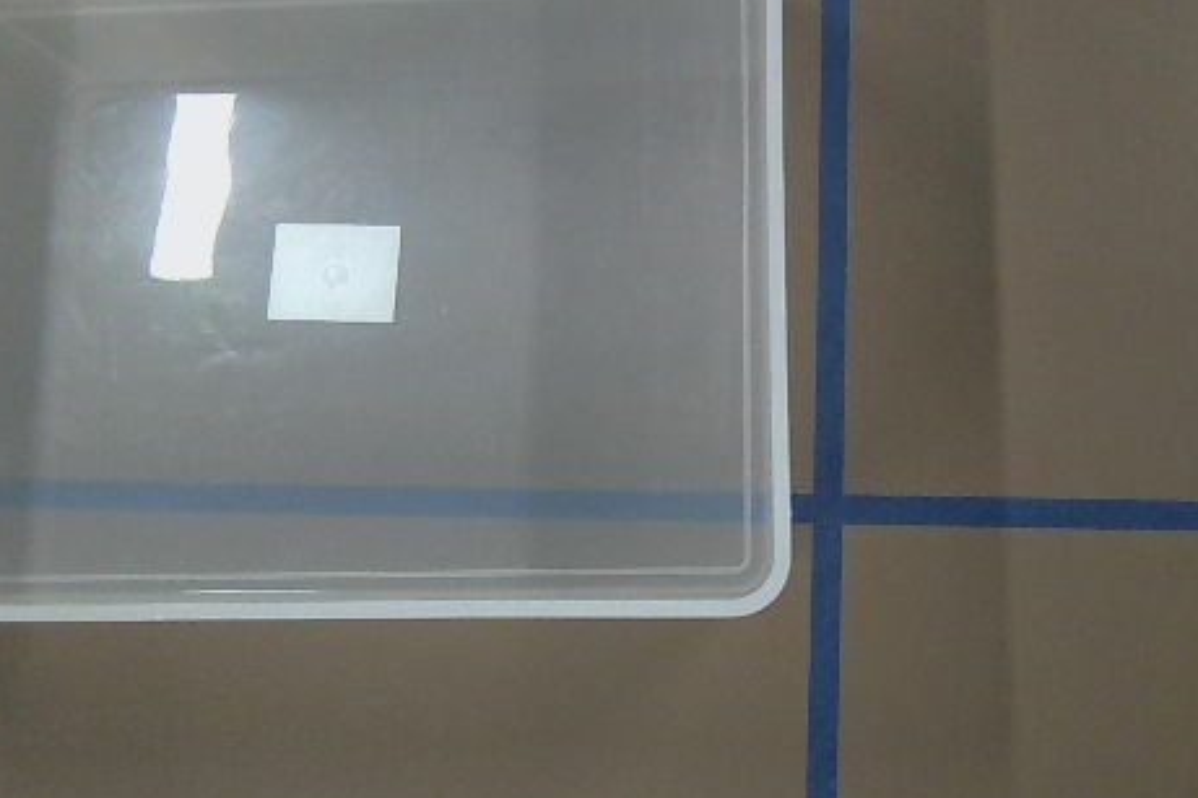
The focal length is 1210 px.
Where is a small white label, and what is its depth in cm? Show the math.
Pixel: (331, 271)
Opposite edges: (274, 271), (397, 275)
Span in pixels = √((397 - 274)² + (275 - 271)²) = 123 px
Actual span ≈ 4.3 cm
Depth = focal length × actual span / span in pixels = 1210 × 4.3 / 123 = 42.3 cm
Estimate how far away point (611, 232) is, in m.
0.419
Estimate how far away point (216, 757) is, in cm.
40.0
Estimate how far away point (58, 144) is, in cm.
43.1
